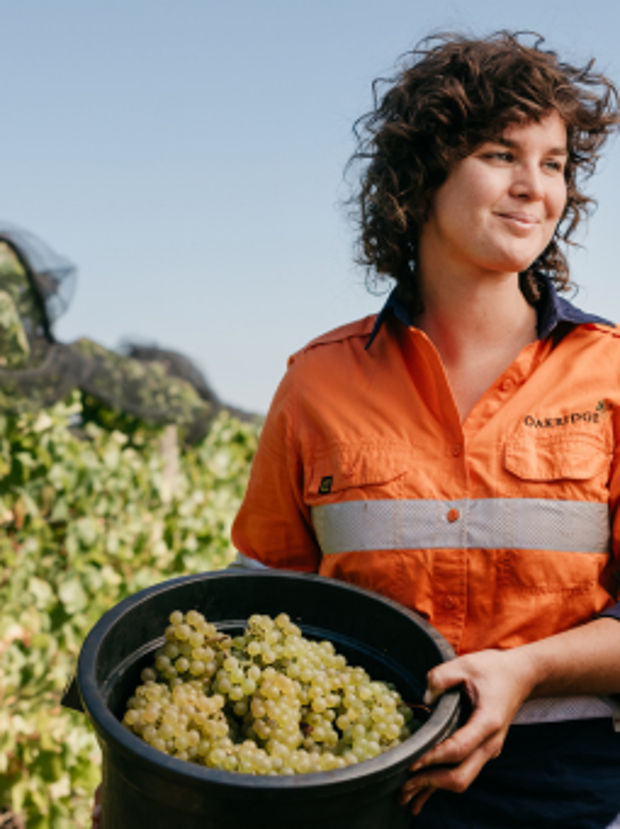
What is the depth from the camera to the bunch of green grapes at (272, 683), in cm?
110.1
